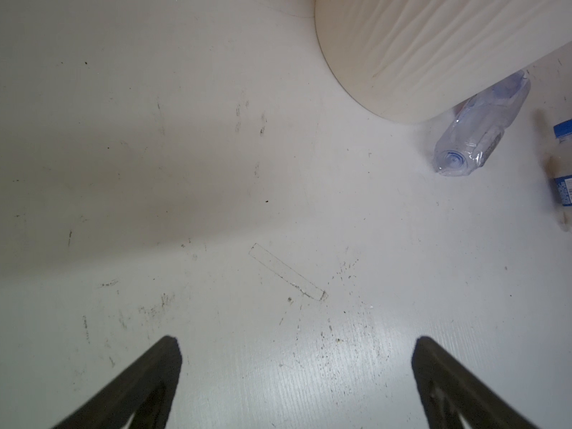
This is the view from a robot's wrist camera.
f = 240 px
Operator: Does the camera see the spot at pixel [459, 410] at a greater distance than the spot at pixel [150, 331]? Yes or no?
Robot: No.
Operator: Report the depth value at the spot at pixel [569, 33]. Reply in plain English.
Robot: The spot at pixel [569, 33] sits 15.7 cm from the camera.
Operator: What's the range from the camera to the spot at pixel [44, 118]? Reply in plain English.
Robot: The scene depth at the spot at pixel [44, 118] is 20.3 cm.
